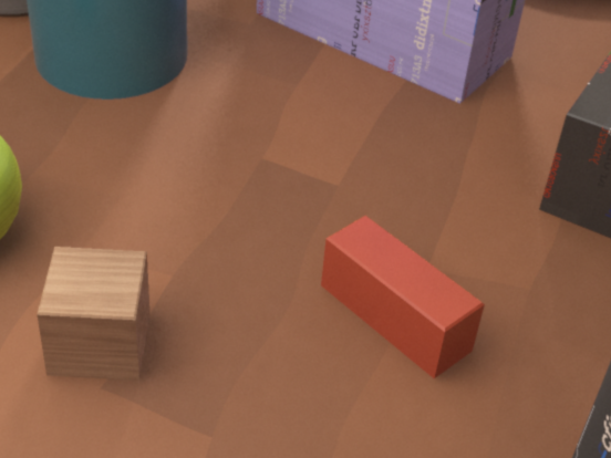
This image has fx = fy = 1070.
Tell me the distance from the viewpoint to the cube at (94, 313). Reply in plain English.

I'd estimate 431 mm.

Tell me the distance from the viewpoint to the surface at (125, 274). Reply in plain English.

I'd estimate 449 mm.

Tell me the distance from the viewpoint to the surface at (607, 322). Reply in plain English.

I'd estimate 503 mm.

Tell me the distance from the viewpoint to the block at (401, 295). Reply in plain English.

I'd estimate 462 mm.

Tell me the distance from the viewpoint to the surface at (318, 29). Reply in plain English.

I'd estimate 657 mm.

Tell me the distance from the viewpoint to the surface at (562, 217). Reply in plain English.

I'd estimate 552 mm.

